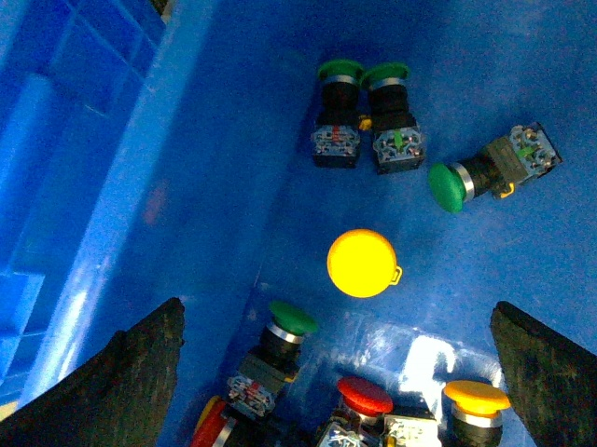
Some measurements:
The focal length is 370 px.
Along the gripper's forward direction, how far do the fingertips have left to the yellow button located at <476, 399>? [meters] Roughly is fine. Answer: ~0.06 m
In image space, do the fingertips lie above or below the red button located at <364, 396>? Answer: above
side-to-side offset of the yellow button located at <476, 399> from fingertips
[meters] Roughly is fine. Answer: right by 0.10 m
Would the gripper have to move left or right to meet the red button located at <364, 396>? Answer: right
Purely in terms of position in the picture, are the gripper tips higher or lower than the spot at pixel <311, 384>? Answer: higher
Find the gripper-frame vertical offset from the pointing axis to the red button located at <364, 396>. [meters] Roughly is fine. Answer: down by 0.14 m
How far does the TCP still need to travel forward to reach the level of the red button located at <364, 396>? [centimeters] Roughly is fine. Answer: ~7 cm
